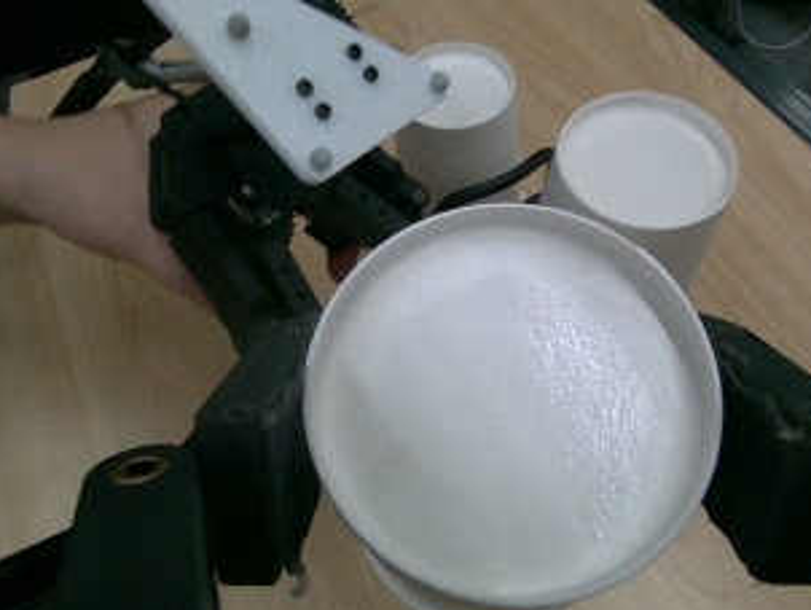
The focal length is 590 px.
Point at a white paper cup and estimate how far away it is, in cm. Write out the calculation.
Pixel: (514, 396)
Edge pixels: (331, 497), (696, 314)
Apparent size = √((696 − 331)² + (497 − 314)²) = 408 px
Actual size ≈ 5.4 cm
Distance = focal length × actual size / apparent size = 590 × 5.4 / 408 = 7.8 cm
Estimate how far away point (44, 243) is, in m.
0.41
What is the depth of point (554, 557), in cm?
7.1
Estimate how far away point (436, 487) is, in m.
0.07
